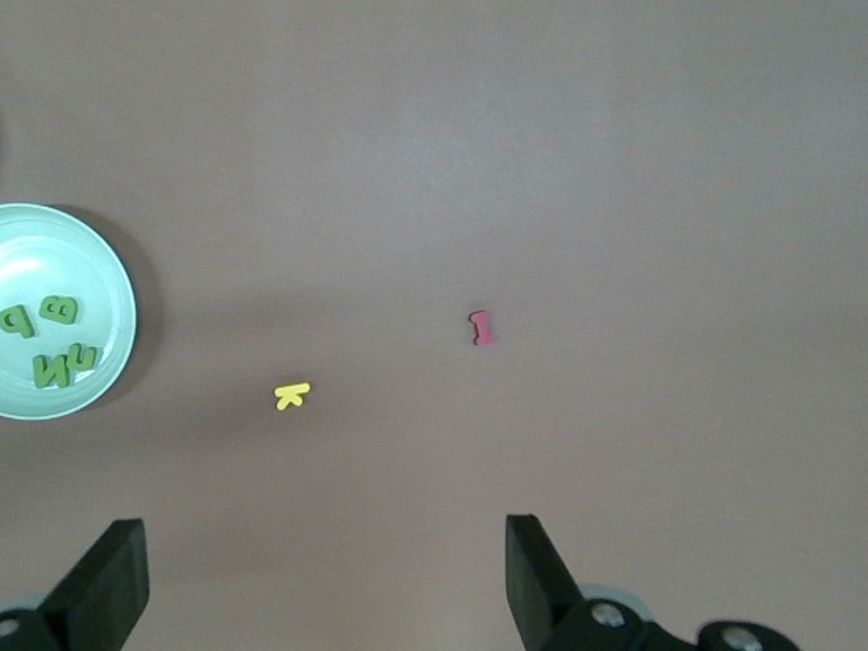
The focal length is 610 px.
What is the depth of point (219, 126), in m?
0.559
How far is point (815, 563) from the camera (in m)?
0.638
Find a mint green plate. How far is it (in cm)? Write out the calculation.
Position in the image: (19, 284)
Edges: (25, 204), (25, 418)
Apparent size = 418 - 204 = 214 px
Physical size ~ 19.7 cm
Depth = focal length * physical size / apparent size = 610 * 19.7 / 214 = 56.2 cm
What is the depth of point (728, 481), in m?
0.623
